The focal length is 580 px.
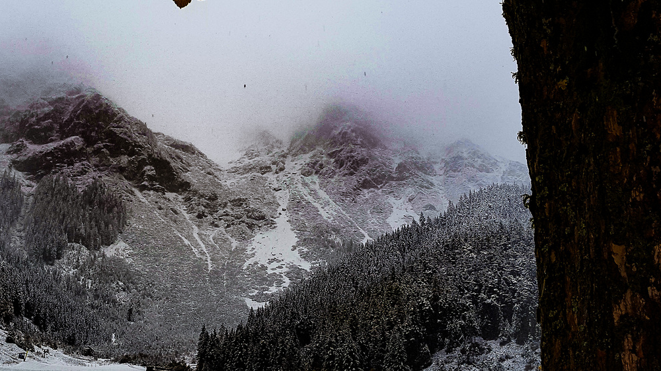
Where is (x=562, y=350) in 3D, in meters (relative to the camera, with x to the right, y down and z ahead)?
(0.61, 0.44, 1.82)

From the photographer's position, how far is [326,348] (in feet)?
174

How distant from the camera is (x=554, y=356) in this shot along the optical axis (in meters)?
1.85

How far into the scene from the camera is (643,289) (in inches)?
66.0

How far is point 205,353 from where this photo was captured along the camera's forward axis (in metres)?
65.9

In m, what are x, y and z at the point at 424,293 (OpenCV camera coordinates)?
(8.15, 9.91, 59.32)

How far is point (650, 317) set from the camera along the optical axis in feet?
5.48

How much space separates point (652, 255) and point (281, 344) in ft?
200

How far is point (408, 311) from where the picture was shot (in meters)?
57.7

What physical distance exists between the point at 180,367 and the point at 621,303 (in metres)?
81.4

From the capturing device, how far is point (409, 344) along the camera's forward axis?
56.3m

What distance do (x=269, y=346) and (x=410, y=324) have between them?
14.0 metres

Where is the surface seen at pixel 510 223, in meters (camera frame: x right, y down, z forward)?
(23.14, 4.58, 85.35)

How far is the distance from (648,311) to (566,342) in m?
0.23

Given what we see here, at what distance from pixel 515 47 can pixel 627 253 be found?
65 cm

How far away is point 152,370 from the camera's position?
4169 cm

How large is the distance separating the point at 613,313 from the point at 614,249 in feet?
0.54

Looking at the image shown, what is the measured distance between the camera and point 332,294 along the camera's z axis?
7426cm
